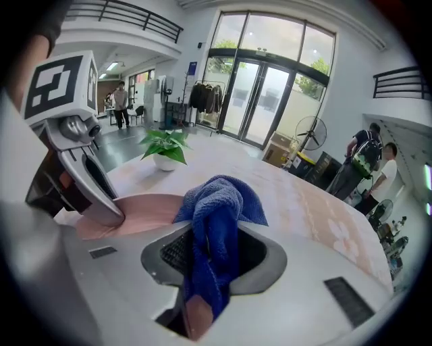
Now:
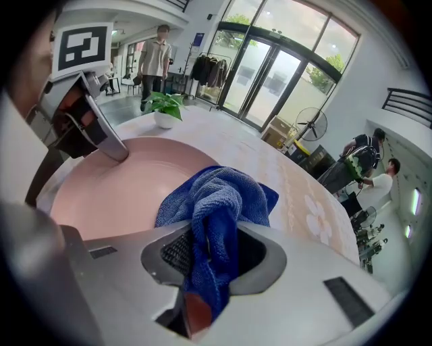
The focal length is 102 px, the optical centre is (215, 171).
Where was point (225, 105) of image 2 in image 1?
[224, 128]
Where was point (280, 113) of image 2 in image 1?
[278, 128]
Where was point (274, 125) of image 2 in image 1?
[274, 141]
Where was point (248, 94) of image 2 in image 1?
[245, 115]
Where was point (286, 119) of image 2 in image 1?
[285, 133]
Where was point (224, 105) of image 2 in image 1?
[223, 129]
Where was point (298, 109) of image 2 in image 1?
[296, 120]
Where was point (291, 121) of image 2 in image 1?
[290, 134]
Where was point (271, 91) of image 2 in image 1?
[266, 109]
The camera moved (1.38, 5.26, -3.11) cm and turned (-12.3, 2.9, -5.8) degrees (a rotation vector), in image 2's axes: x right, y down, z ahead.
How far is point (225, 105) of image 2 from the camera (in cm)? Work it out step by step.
Same point in image 1: (224, 128)
Lens distortion: too large to triangulate
Estimated depth ≈ 290.9 cm
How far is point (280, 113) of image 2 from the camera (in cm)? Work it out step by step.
Same point in image 1: (278, 128)
Lens distortion: too large to triangulate
Estimated depth ≈ 232.6 cm
